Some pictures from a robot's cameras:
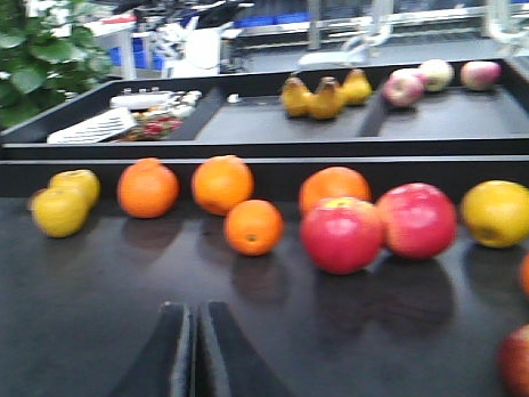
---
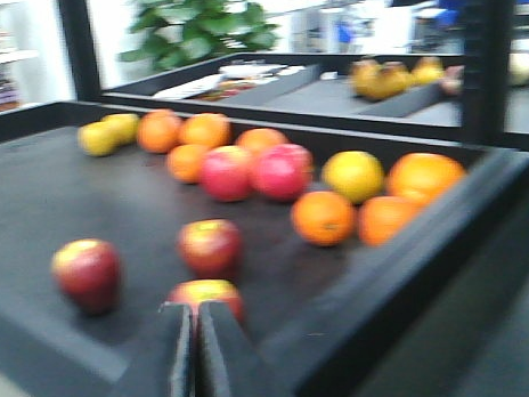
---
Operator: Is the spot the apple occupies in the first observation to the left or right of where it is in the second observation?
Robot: Right
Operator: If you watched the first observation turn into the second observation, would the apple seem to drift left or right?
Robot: Left
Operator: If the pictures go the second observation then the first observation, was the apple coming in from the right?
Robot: No
